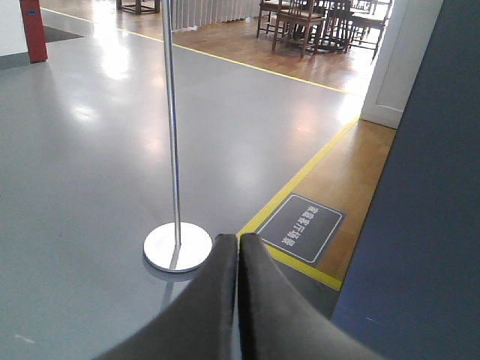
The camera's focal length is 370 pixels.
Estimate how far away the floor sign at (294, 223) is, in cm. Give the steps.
Physical span ≈ 29.1 cm
Edge pixels: (273, 213), (329, 240)
Span in the image = sqrt((329 - 273)^2 + (240 - 213)^2) = 62 px
Distance from the camera = focal length * physical span / span in the image = 370 * 29.1 / 62 = 173.7 cm
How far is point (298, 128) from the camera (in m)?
2.71
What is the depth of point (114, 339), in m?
1.18
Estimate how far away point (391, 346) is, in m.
0.65
